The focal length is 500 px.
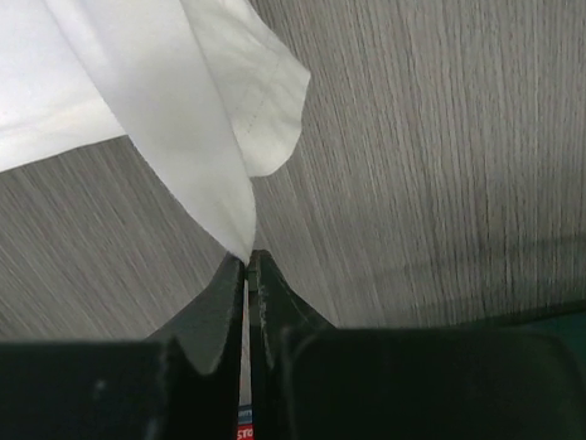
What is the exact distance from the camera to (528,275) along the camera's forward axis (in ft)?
1.047

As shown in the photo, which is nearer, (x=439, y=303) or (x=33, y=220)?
(x=33, y=220)

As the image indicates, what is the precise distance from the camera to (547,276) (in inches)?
12.60

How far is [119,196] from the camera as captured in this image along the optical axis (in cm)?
27.5

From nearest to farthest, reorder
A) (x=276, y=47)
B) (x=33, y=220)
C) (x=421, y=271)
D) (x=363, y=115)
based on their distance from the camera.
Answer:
(x=276, y=47), (x=363, y=115), (x=33, y=220), (x=421, y=271)

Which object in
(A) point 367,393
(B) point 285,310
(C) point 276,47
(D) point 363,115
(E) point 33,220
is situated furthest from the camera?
(E) point 33,220

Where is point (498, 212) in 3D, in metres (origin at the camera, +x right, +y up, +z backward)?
(0.116, 0.005, -0.288)

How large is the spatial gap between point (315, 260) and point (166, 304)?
0.106 m

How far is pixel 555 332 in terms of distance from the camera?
307 millimetres

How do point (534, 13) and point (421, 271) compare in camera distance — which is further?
point (421, 271)

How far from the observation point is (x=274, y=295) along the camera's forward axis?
0.103 meters

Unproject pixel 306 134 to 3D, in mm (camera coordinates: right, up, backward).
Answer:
(7, 44, -253)

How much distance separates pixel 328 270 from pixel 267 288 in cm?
20.7

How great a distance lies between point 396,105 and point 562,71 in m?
0.078

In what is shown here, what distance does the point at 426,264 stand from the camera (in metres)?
0.312

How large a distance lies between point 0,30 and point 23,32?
0.035ft

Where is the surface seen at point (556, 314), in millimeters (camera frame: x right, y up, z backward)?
(174, -62, -341)

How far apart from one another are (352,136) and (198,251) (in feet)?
0.385

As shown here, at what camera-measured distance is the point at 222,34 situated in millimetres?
204

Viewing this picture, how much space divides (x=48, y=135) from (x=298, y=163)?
0.433 feet

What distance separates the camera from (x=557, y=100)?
0.245 metres

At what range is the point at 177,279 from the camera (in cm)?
31.7

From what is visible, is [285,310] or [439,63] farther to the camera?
[439,63]
